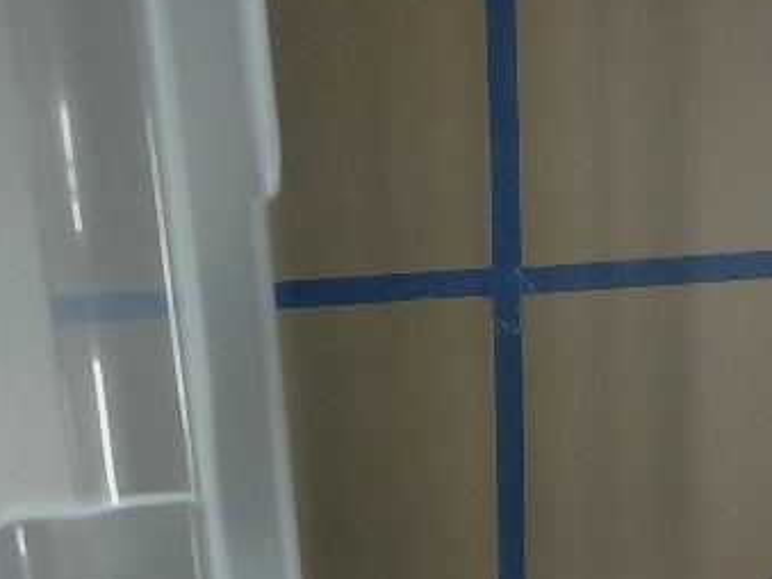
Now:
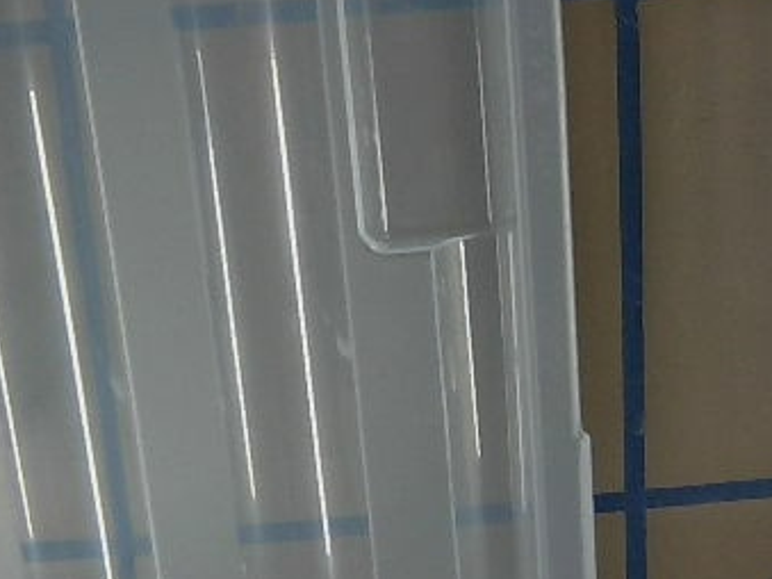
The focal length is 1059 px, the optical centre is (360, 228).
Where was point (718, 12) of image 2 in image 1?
[618, 315]
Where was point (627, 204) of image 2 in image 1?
[507, 530]
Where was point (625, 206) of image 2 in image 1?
[504, 533]
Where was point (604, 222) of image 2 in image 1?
[480, 550]
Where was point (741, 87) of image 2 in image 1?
[645, 401]
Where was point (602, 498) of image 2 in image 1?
out of view
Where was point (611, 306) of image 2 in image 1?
out of view
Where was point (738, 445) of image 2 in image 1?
out of view
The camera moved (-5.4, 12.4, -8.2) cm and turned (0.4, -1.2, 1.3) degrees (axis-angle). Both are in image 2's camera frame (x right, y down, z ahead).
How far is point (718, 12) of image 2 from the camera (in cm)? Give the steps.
In image 1: (618, 315)
Lens distortion: small
Corrected for the turn = (618, 315) rotated by (-0.4, 1.2, -1.3) degrees = (644, 317)
Disparity in y = 317 − 12 = 305 px
Pixels from centre = 317 − 228 = 89 px
Depth = (focal length × move down − pixels from centre × move ahead) ÷ disparity = (1059 × 12.4 − 89 × (-8.2)) ÷ 305 = (13131.6 − (-729.8)) ÷ 305 = 13861.4 ÷ 305 = 45.4 cm
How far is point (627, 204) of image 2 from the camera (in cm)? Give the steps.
In image 1: (507, 530)
Lens distortion: small
Corrected for the turn = (507, 530) rotated by (-0.4, 1.2, -1.3) degrees = (537, 535)
Disparity in y = 535 − 204 = 331 px
Pixels from centre = 535 − 228 = 307 px
Depth = (focal length × move down − pixels from centre × move ahead) ÷ disparity = (1059 × 12.4 − 307 × (-8.2)) ÷ 331 = (13131.6 − (-2517.4)) ÷ 331 = 15649 ÷ 331 = 47.3 cm
